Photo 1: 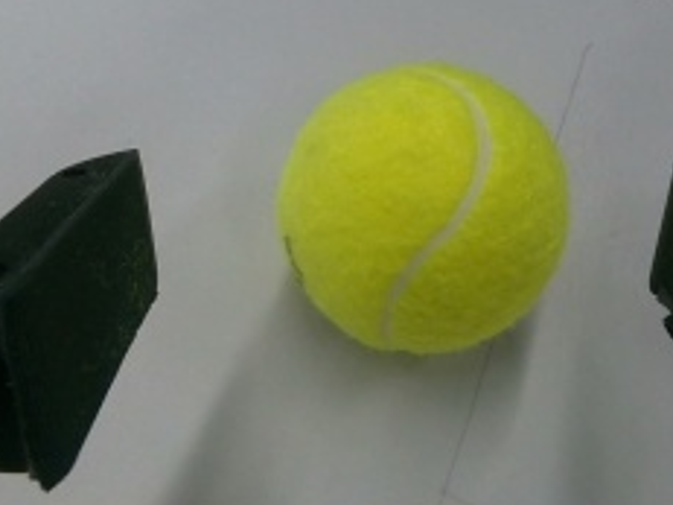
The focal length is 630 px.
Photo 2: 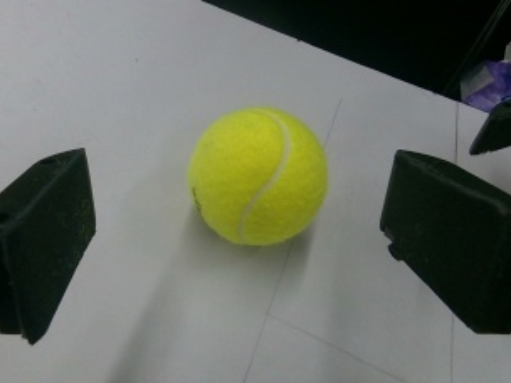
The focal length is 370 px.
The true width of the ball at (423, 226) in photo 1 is 6.1 centimeters.
